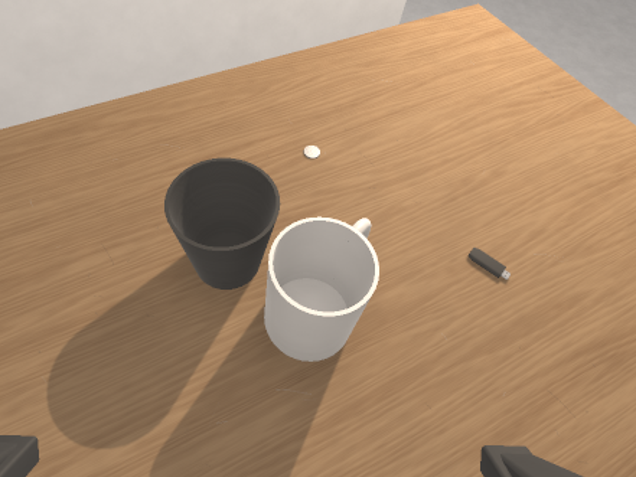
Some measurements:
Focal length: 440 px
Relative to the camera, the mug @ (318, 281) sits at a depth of 415 mm.
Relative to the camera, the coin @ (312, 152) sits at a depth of 501 mm.
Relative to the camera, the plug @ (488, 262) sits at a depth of 448 mm.
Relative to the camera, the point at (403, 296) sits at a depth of 424 mm.
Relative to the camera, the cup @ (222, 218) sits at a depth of 412 mm.
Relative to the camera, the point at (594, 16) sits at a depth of 2261 mm.
